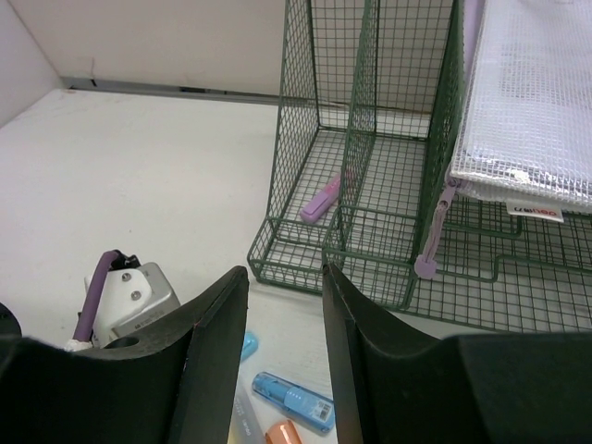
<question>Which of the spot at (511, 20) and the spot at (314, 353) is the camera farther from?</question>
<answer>spot at (314, 353)</answer>
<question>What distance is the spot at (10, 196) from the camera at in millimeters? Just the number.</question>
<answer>591</answer>
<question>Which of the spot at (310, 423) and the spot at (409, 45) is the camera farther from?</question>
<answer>spot at (409, 45)</answer>
